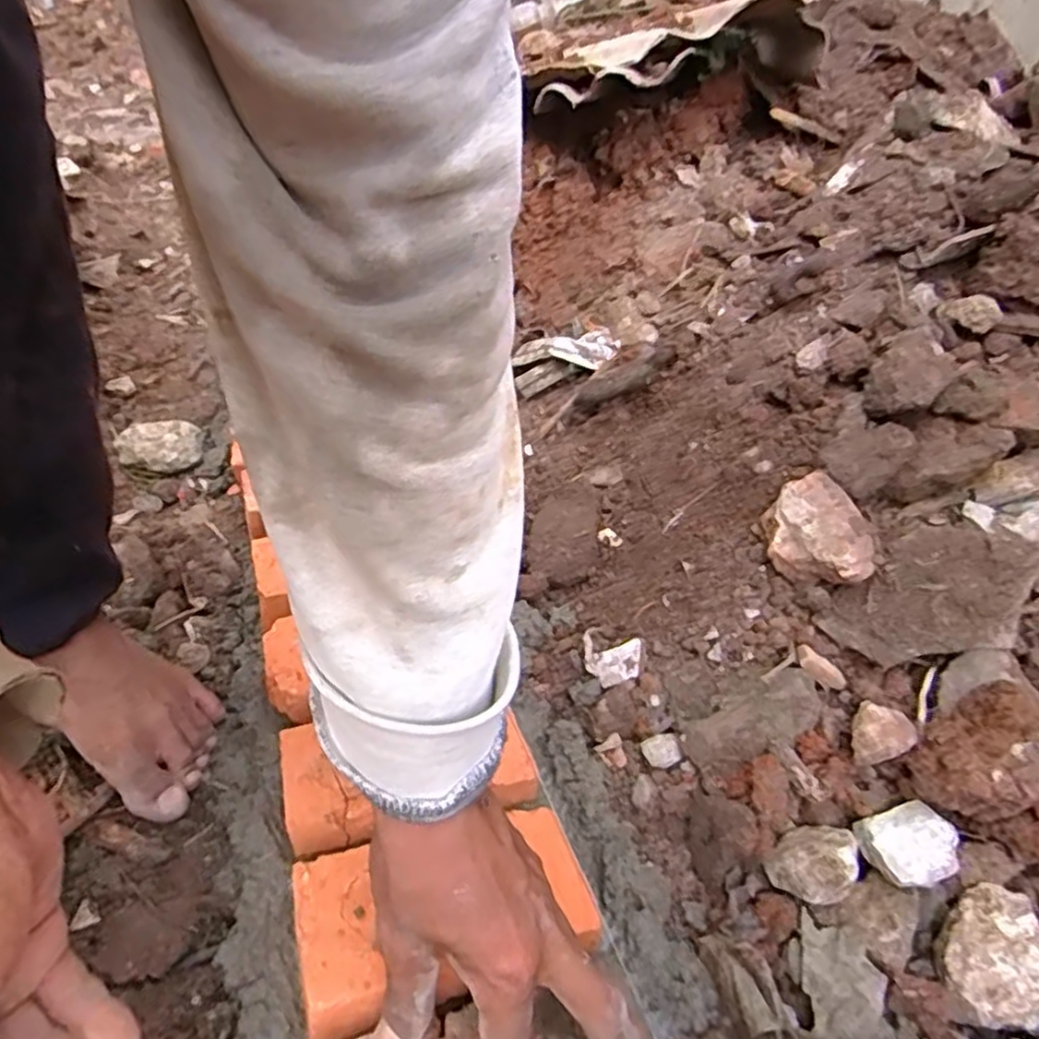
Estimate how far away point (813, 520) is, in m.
0.49
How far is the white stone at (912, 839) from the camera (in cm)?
42.0
